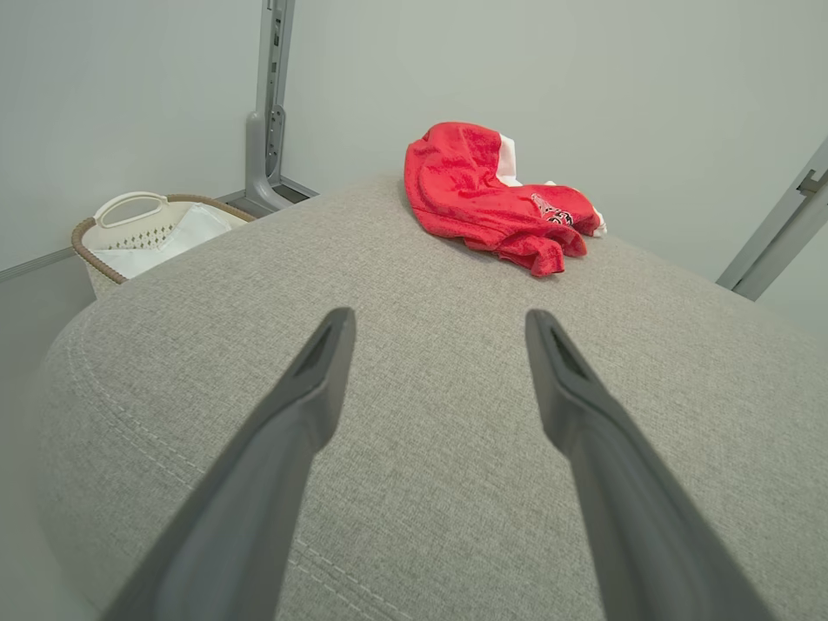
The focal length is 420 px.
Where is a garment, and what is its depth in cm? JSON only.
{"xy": [492, 205], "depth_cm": 36.1}
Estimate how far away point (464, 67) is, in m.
0.77
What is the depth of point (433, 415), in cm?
22.9
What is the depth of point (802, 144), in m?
0.62
